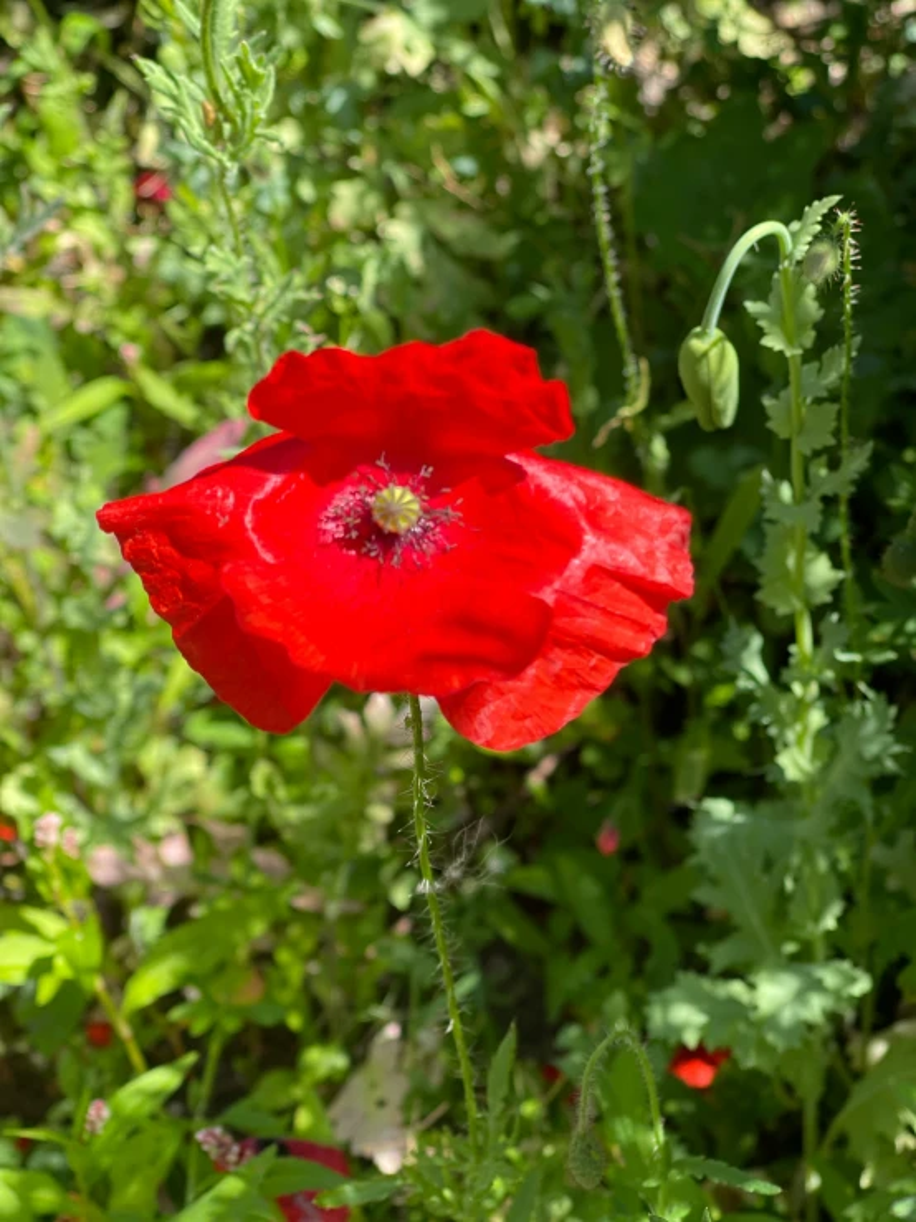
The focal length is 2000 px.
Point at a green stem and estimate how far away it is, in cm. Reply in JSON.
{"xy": [437, 915], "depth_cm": 30.0}
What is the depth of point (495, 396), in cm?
28.3
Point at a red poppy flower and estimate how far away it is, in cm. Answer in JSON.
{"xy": [407, 544], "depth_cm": 29.9}
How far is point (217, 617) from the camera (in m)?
0.29
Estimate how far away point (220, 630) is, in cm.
28.9
